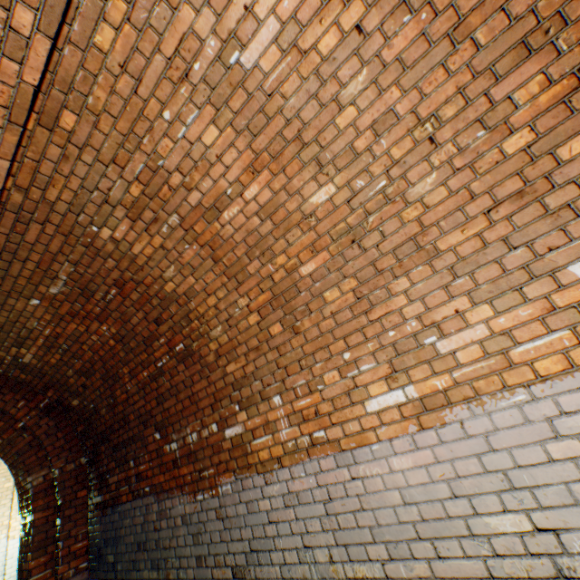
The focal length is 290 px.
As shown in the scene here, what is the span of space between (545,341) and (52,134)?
3.36m

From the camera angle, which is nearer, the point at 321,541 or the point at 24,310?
the point at 321,541

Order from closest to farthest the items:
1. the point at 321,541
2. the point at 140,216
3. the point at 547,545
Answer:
the point at 547,545, the point at 321,541, the point at 140,216

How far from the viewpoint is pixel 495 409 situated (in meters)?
1.61

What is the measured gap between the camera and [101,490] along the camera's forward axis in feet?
14.4

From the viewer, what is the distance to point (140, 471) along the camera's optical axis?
3777 mm

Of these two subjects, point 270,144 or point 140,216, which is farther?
point 140,216

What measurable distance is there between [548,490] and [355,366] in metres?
1.15

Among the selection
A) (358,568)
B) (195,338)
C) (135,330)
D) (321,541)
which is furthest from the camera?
(135,330)

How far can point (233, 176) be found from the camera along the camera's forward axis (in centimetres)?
221

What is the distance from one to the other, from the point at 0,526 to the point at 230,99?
1099cm

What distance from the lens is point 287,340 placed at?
2488 mm

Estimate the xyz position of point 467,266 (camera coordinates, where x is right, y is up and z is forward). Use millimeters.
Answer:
(1069, 139, 1750)

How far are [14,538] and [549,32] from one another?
12.2 m

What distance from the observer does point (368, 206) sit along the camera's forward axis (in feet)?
6.55

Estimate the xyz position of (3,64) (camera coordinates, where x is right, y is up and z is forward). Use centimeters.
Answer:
(-159, 125, 161)

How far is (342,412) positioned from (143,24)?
9.13 feet

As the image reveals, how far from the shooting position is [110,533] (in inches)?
161

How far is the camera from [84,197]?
2438 millimetres

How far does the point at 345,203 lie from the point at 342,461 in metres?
1.87

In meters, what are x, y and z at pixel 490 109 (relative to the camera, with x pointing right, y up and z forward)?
(1.11, 1.00, 1.60)

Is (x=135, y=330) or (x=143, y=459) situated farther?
(x=143, y=459)

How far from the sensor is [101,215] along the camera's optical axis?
2559 millimetres
